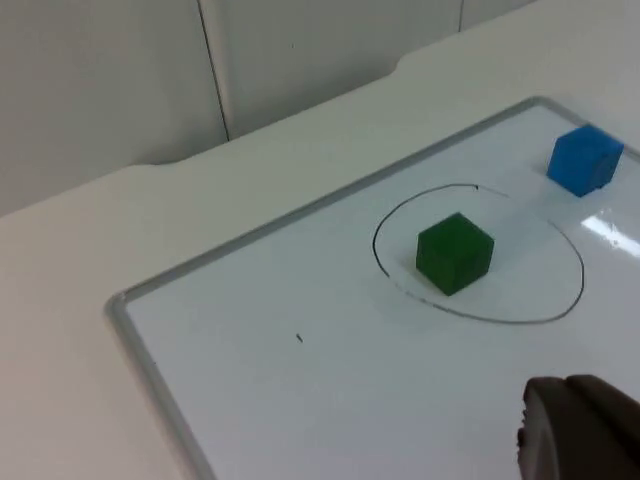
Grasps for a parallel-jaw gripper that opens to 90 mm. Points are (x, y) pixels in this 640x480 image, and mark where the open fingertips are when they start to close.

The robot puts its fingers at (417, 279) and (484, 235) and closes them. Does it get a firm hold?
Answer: Yes

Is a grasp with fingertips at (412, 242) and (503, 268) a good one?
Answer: Yes

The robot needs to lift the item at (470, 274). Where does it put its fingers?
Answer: [[417, 274], [495, 246]]

